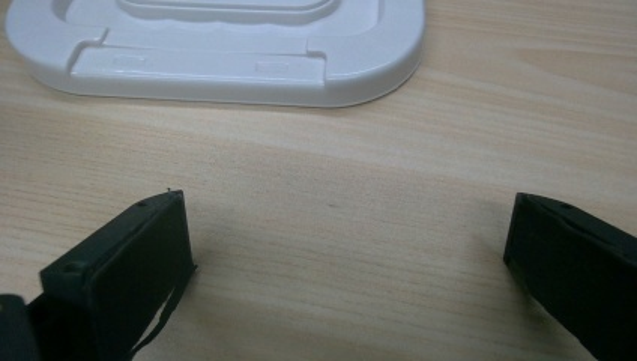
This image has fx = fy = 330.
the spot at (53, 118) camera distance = 122 mm
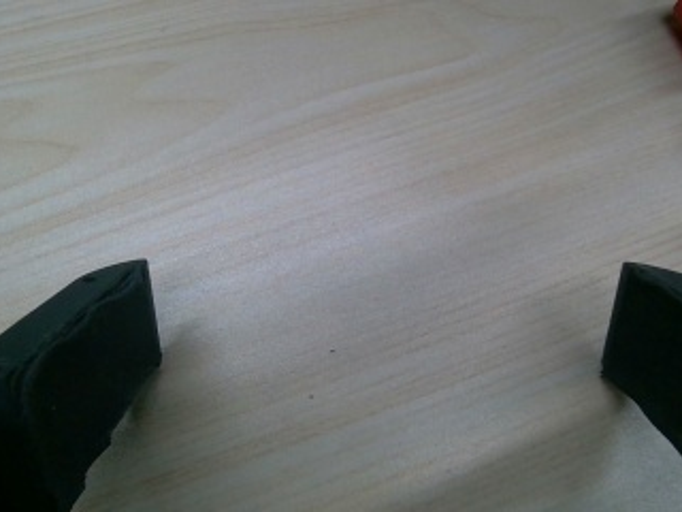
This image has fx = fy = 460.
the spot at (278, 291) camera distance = 103 mm
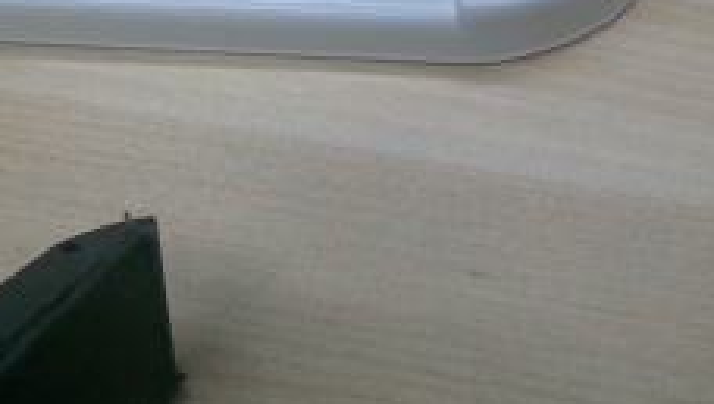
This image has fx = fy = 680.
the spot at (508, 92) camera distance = 116 mm
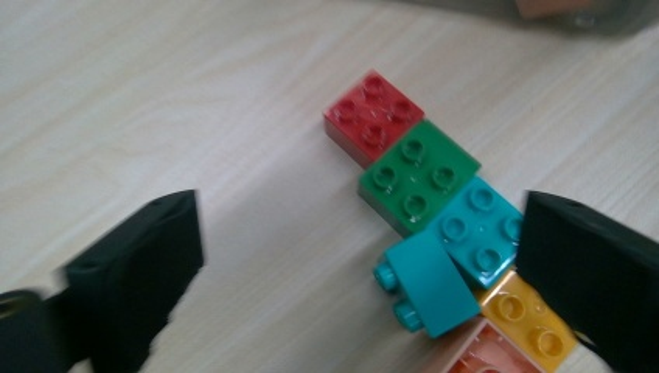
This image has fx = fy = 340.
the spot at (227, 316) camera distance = 143 mm
